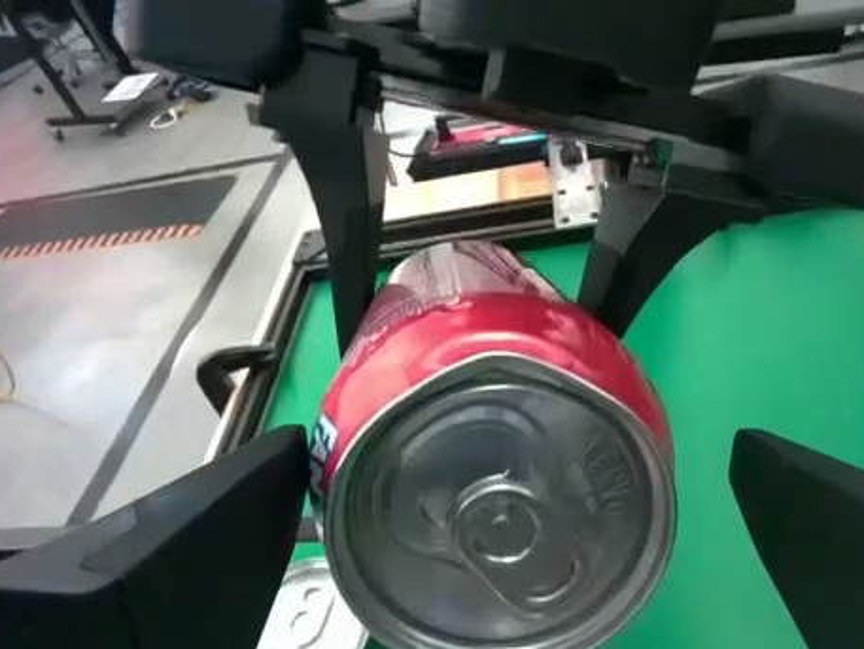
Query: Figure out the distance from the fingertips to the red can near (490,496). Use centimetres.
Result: 1.6 cm.
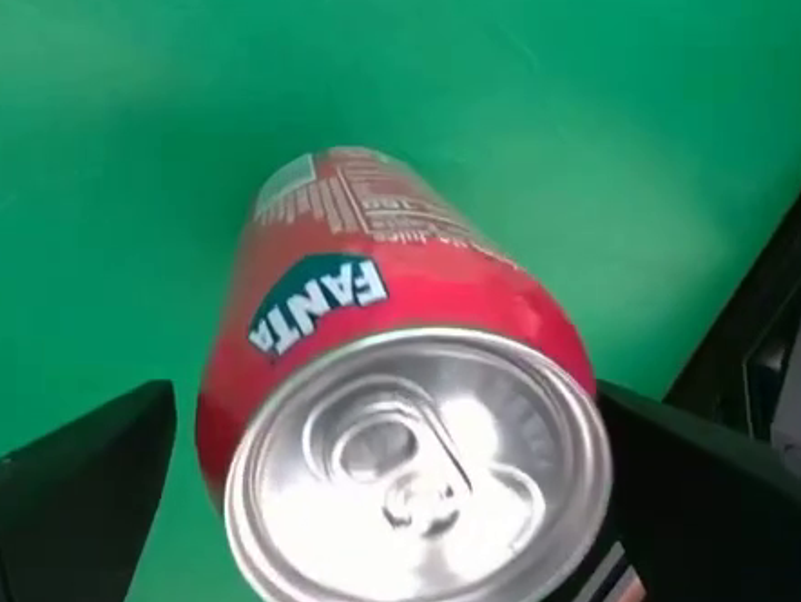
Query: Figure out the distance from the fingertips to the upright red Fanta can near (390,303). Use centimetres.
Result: 3.6 cm.
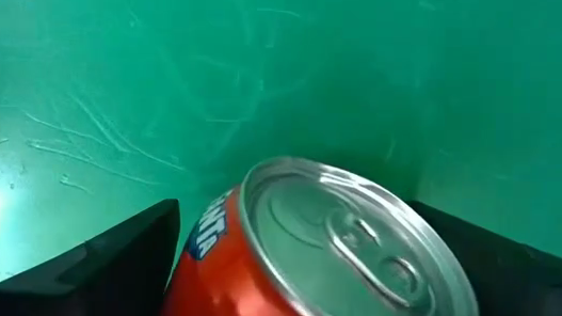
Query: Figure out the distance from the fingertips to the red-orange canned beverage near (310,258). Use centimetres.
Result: 3.7 cm.
